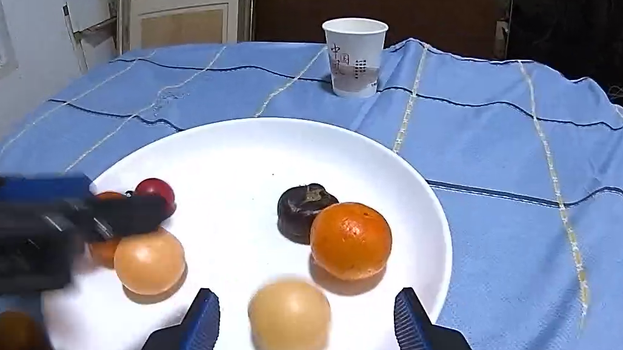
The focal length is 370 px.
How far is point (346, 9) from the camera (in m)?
1.12
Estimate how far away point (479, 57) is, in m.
1.07
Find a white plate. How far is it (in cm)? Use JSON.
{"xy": [230, 172], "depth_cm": 29.7}
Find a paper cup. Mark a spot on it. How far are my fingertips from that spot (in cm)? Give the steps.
Where the fingertips would meet: pixel (311, 304), depth: about 12.9 cm
Paper cup: pixel (354, 41), depth: about 36.7 cm
Ahead = object depth - fingertip depth = 36.7 - 12.9 = 23.8 cm
Right of the fingertips: about 4.8 cm
Down from the fingertips: about -20.6 cm
Straight-line distance = sqrt(ahead^2 + right^2 + down^2) = sqrt(23.8^2 + 4.8^2 + (-20.6)^2) = 31.8 cm
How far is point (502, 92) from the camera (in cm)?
41.6
